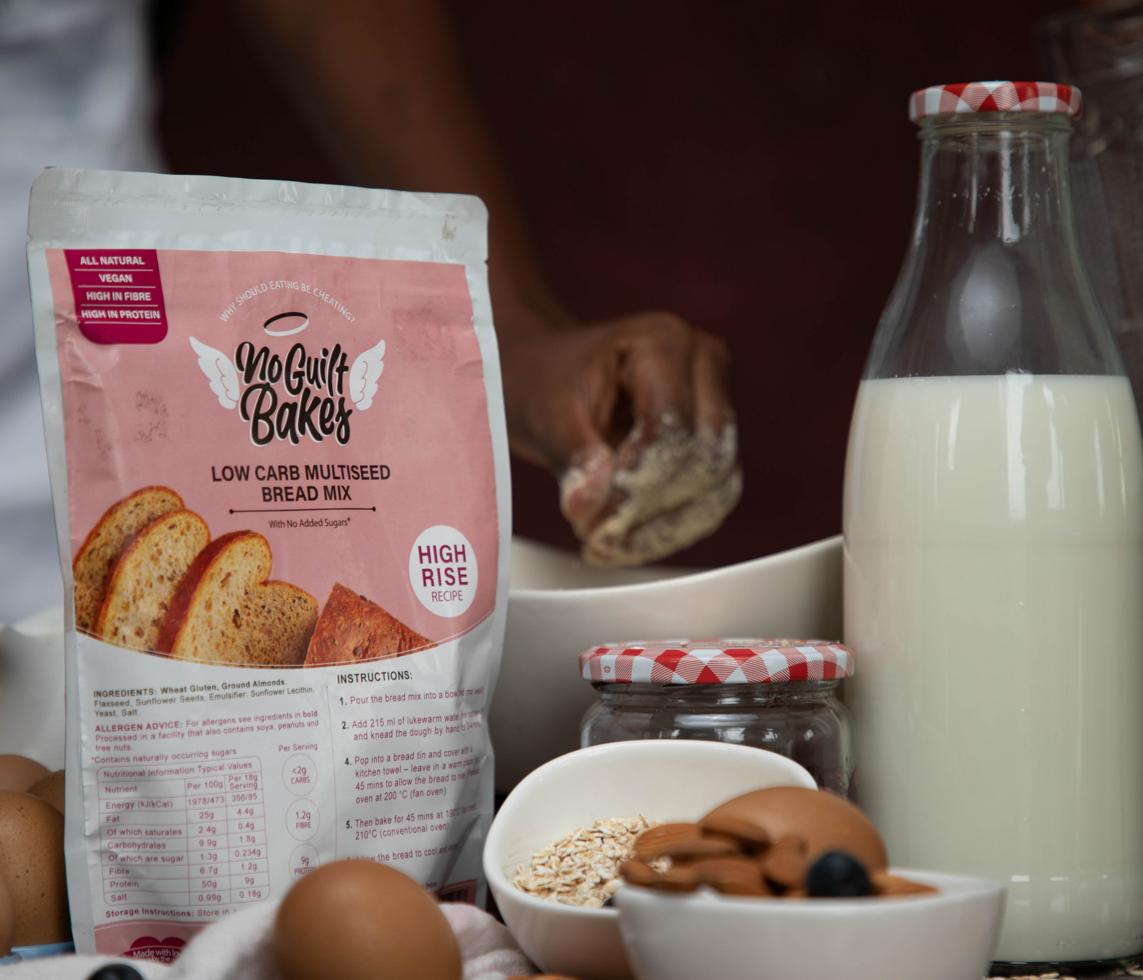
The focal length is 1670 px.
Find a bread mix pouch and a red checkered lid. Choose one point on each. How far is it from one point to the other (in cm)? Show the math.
Bread mix pouch: at (267, 535), depth ≈ 55.6 cm
Red checkered lid: at (716, 662), depth ≈ 53.7 cm
Gap in the image plane ≈ 15.3 cm
Depth gap = 55.6 − 53.7 = 1.9 cm
Distance = √(gap in the image plane² + depth gap²) = √(15.3² + 1.9²) = 15.4 cm
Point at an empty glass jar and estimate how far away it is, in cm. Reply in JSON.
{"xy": [728, 698], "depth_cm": 55.6}
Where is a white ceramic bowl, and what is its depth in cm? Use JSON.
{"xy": [625, 614], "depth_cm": 61.9}
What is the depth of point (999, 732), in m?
0.536
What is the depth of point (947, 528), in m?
0.545
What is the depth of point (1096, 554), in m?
0.540
